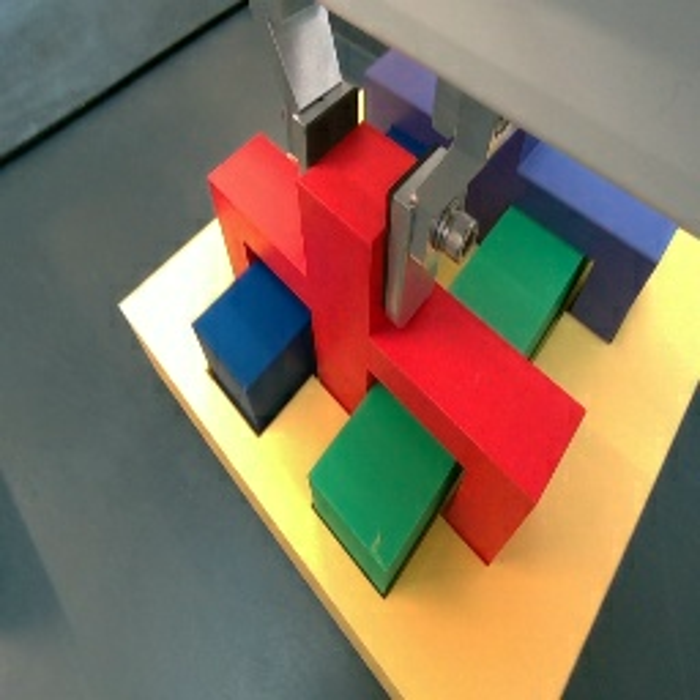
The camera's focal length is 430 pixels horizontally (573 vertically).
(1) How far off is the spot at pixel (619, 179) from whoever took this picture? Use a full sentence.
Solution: Relative to the camera, the spot at pixel (619, 179) sits at a depth of 6.4 centimetres.
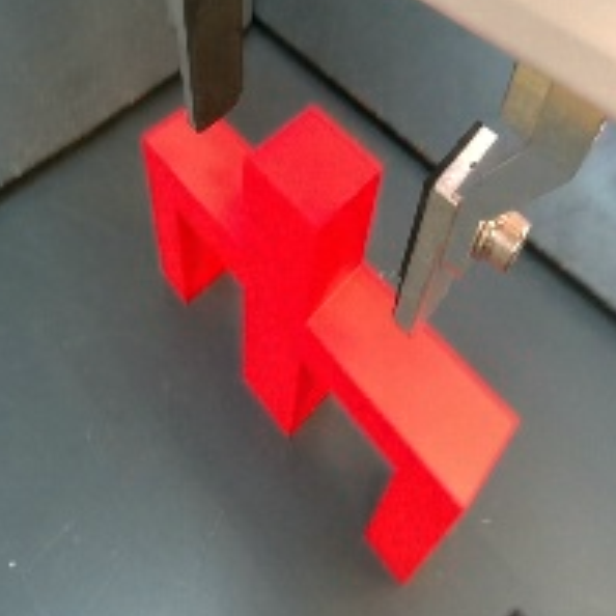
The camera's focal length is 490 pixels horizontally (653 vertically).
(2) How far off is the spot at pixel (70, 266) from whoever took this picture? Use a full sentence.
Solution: Relative to the camera, the spot at pixel (70, 266) sits at a depth of 24.2 centimetres.
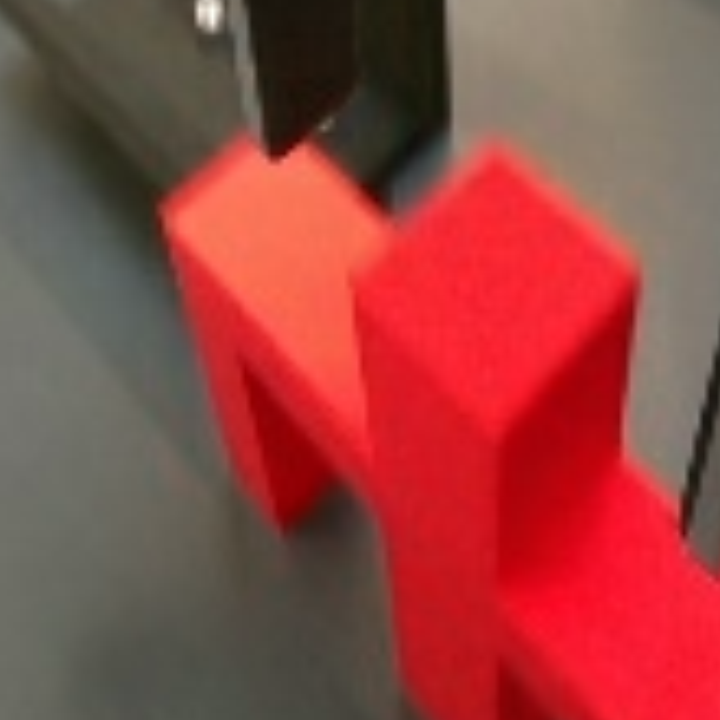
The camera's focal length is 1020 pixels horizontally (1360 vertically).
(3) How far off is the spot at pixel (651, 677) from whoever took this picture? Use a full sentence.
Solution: Relative to the camera, the spot at pixel (651, 677) sits at a depth of 14.9 centimetres.
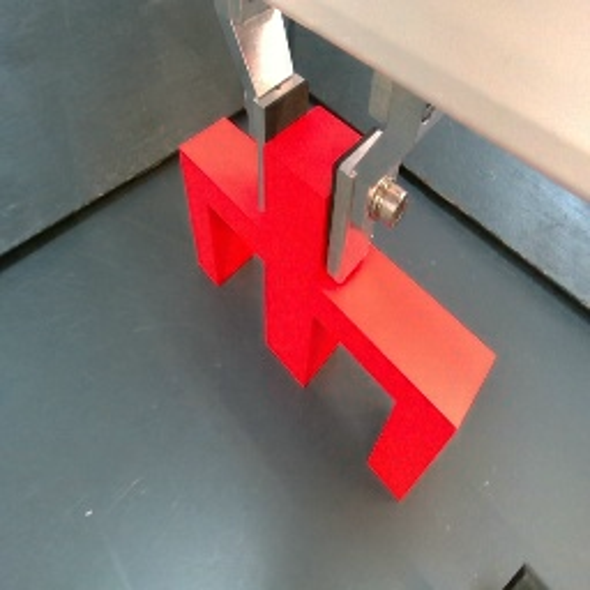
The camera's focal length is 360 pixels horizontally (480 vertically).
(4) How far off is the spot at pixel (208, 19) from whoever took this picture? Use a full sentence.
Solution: Relative to the camera, the spot at pixel (208, 19) sits at a depth of 28.4 centimetres.
